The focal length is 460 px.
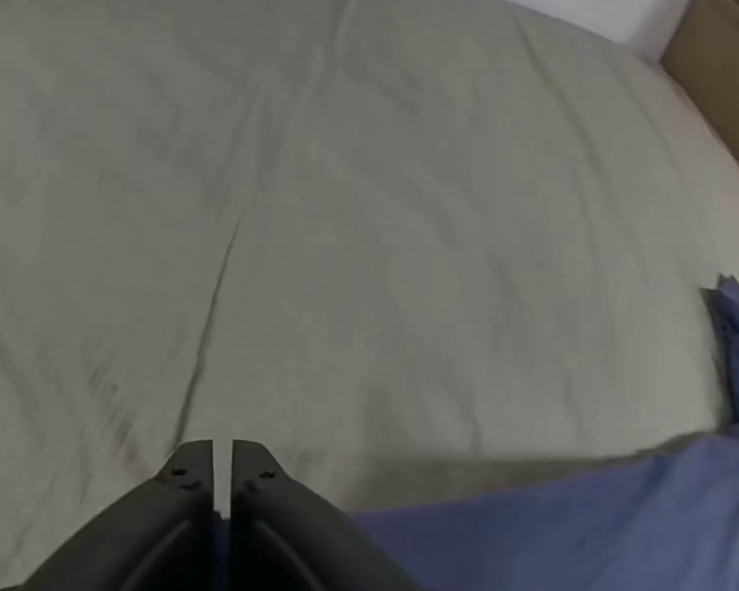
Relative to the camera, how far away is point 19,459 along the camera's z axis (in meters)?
0.167

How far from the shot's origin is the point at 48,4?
0.399 m

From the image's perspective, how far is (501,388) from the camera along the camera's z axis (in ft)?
0.916

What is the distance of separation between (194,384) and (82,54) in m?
0.363

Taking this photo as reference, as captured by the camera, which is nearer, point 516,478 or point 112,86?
point 516,478

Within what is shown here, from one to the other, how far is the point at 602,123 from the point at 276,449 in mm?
581

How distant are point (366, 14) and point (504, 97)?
21.9 cm

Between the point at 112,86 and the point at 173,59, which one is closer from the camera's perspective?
the point at 112,86

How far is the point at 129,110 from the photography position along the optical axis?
319 mm

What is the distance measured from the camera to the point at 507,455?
0.257m

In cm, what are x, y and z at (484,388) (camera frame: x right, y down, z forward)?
(7.1, 5.5, 27.6)

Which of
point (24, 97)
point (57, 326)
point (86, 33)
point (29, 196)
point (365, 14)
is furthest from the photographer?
point (365, 14)

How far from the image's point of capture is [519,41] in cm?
65.9

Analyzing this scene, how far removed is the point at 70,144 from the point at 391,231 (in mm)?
247

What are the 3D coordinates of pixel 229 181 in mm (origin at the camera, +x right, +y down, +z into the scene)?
(-95, -79, 304)

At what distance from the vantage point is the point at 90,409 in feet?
0.638

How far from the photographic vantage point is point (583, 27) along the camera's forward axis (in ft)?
2.771

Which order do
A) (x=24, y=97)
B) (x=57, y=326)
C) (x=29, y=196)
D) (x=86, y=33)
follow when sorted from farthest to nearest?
(x=86, y=33), (x=24, y=97), (x=29, y=196), (x=57, y=326)

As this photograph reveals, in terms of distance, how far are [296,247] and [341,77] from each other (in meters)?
0.230

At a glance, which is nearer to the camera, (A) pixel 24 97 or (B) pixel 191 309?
(B) pixel 191 309

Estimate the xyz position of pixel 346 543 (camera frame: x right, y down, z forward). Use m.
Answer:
(-0.002, 0.044, 0.076)

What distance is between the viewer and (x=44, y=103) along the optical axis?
297 mm

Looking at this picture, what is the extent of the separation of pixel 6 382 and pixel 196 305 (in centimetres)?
11.4
